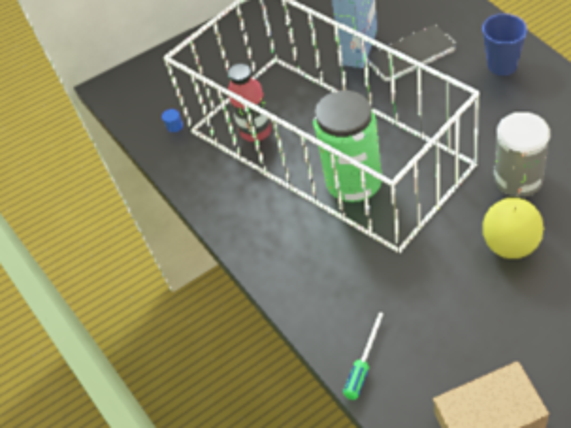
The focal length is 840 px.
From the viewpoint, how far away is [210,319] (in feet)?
6.282

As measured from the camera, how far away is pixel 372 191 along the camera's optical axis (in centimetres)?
124.3

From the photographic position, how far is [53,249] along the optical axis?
2.104 m

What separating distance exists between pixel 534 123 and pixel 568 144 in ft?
0.464

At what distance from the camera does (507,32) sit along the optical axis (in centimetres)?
136.1

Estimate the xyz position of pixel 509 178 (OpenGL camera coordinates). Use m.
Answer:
(0.322, 0.054, -1.181)

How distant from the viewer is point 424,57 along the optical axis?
4.616 ft

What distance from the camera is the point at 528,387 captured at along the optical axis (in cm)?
97.8

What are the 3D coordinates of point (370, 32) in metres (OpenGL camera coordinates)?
(0.144, 0.305, -1.433)

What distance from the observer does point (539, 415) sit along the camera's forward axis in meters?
0.954

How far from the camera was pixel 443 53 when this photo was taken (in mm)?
1409

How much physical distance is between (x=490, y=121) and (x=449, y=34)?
0.705 feet

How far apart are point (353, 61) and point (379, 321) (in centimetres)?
50.3
